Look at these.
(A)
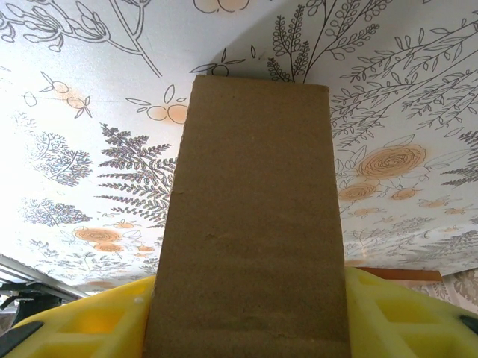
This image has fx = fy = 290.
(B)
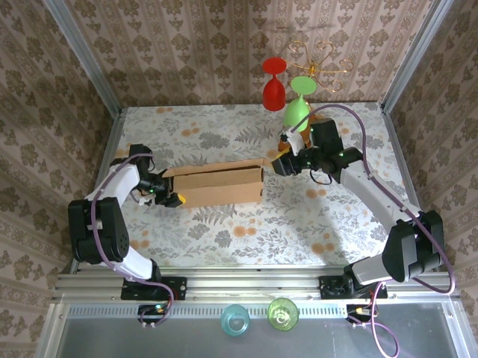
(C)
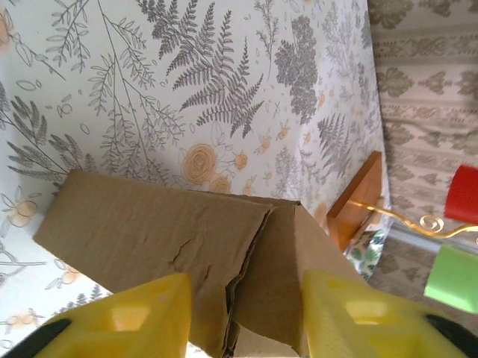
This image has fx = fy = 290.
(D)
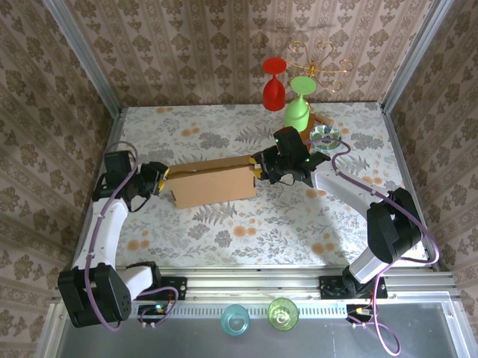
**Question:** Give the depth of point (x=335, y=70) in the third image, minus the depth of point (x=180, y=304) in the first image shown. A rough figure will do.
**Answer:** 347 mm

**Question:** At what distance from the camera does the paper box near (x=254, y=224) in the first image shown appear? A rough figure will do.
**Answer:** Roughly 84 mm

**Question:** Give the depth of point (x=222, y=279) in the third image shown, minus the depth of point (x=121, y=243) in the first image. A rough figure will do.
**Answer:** -198 mm

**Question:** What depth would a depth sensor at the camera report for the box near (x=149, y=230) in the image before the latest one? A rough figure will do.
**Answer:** Roughly 126 mm

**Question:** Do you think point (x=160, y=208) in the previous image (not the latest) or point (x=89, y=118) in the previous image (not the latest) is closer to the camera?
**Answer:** Point (x=160, y=208) in the previous image (not the latest)

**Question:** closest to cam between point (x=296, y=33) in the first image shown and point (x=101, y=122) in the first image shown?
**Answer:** Point (x=296, y=33) in the first image shown

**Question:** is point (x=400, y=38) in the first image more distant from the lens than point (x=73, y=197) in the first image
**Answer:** No

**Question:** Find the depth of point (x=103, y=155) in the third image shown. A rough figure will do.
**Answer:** Roughly 208 mm

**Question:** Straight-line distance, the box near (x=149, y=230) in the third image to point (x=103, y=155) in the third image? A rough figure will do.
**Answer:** Roughly 108 mm

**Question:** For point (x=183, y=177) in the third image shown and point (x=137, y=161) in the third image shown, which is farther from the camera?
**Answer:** Point (x=183, y=177) in the third image shown

